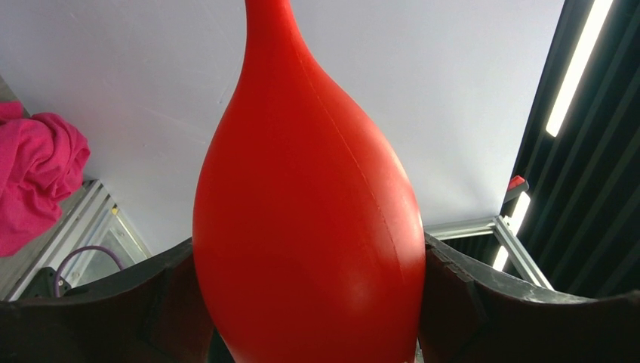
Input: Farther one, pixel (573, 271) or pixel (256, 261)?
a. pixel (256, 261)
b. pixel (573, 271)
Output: b.
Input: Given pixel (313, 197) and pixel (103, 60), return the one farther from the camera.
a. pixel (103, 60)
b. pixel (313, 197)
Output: a.
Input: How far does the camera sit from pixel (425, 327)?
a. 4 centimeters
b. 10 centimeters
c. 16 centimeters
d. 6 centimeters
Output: b.
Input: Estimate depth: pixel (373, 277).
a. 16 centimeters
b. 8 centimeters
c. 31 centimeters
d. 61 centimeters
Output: b.
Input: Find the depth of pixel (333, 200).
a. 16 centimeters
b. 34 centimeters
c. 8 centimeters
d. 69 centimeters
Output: c.
